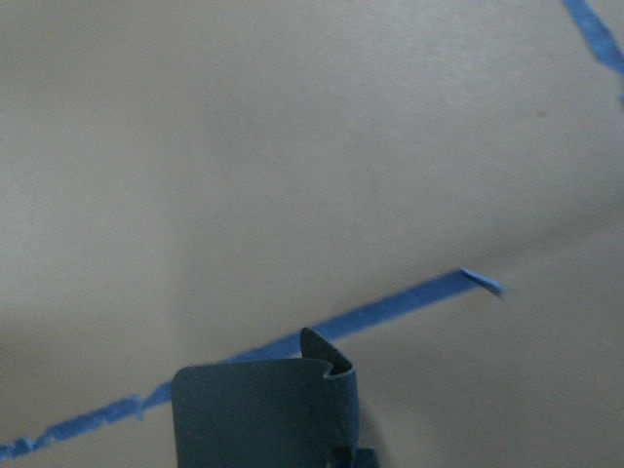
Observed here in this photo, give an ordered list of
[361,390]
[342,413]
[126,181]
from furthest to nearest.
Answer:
[126,181] > [361,390] > [342,413]

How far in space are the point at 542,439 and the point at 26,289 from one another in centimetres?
28.6

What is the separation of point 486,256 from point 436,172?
0.143 ft

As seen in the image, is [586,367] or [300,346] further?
[300,346]

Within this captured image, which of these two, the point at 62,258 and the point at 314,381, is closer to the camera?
the point at 314,381

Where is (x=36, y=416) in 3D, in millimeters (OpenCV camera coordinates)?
(-160, 107, 259)

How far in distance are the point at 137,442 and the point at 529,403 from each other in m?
0.192

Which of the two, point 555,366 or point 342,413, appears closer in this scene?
point 342,413

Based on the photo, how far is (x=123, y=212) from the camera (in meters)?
0.257

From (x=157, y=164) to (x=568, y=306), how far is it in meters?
0.215

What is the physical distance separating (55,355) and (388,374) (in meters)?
0.193

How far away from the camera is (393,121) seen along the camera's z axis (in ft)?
0.704

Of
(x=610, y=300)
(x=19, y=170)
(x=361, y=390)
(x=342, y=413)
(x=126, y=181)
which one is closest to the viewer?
(x=342, y=413)

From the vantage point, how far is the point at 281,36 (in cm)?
23.9

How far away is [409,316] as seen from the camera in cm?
20.1

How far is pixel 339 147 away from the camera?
0.726ft

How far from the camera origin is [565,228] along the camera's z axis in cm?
18.6

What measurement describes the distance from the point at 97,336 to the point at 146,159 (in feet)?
0.340

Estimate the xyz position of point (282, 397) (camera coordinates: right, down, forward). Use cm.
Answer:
(-1.1, 6.0, 16.3)

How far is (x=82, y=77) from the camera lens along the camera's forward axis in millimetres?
279

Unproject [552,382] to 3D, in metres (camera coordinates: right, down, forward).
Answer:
(0.096, 0.060, 0.181)

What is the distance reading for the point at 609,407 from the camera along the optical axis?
0.566 feet

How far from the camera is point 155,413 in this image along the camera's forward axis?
23.5cm
